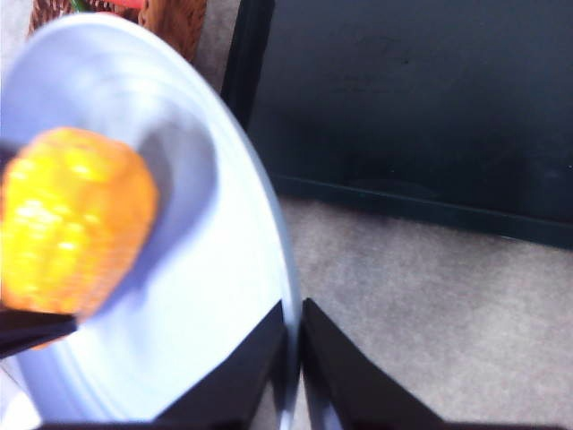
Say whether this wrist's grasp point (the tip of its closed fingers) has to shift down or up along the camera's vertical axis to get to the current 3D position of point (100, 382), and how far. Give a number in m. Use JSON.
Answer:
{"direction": "down", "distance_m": 0.042}

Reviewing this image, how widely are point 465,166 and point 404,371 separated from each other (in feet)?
0.346

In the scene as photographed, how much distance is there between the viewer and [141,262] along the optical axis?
0.519 ft

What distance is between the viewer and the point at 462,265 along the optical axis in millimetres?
193

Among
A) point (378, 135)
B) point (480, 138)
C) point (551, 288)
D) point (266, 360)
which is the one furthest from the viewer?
point (378, 135)

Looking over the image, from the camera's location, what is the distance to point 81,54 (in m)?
0.144

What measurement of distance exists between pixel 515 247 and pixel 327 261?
0.096 meters

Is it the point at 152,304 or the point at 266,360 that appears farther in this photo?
the point at 152,304

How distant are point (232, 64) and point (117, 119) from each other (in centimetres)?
15.3

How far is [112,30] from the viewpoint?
127 mm

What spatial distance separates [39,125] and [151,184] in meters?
0.063

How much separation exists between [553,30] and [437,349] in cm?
15.5

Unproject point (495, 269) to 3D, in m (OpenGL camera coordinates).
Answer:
(0.092, -0.025, -0.184)

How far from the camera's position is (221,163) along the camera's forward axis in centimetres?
13.1

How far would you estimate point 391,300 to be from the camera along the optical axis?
210 mm

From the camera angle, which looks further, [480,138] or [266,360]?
[480,138]

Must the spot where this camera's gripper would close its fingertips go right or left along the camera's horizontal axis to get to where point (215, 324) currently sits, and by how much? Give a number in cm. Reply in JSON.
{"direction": "left", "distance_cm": 2.8}

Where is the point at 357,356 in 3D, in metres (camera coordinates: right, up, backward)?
(0.013, -0.030, -0.085)

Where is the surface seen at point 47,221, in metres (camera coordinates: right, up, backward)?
(-0.076, -0.002, -0.126)

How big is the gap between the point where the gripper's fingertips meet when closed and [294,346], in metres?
0.024

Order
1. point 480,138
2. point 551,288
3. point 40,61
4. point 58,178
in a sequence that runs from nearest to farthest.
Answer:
point 58,178, point 40,61, point 551,288, point 480,138

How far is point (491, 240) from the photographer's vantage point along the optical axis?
187mm

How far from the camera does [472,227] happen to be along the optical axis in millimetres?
188

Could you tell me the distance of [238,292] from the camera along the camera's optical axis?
132 millimetres

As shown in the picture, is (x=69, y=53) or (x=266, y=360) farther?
(x=69, y=53)

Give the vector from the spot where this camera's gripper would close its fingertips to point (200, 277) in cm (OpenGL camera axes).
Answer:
(-3.4, 0.7, -1.9)

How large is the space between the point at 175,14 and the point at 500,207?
9.73 inches
